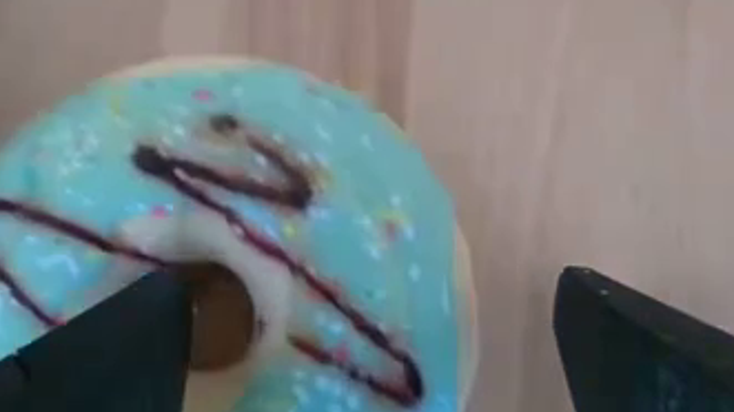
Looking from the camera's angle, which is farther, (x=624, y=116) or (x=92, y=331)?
(x=624, y=116)

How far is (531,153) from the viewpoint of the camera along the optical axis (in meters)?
0.12

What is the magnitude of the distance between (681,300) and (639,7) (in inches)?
1.90

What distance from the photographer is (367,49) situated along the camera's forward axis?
4.90 inches

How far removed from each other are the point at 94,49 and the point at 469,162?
7.1 cm

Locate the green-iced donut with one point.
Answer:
(313, 246)

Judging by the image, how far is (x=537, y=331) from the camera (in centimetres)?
11.9

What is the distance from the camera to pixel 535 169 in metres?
0.12

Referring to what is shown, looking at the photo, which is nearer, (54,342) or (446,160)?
(54,342)

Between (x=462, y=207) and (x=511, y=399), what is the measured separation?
32 millimetres

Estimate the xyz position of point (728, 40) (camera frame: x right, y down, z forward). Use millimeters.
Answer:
(58, -27, 120)

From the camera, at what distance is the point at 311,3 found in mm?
126

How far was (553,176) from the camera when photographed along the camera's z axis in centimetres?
12.0

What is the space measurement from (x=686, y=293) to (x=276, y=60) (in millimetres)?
78

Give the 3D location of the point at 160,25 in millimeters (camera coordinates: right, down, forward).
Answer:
(-38, -33, 128)

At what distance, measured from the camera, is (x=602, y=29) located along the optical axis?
122 millimetres

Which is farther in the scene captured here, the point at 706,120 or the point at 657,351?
the point at 706,120

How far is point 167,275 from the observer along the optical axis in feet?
0.31
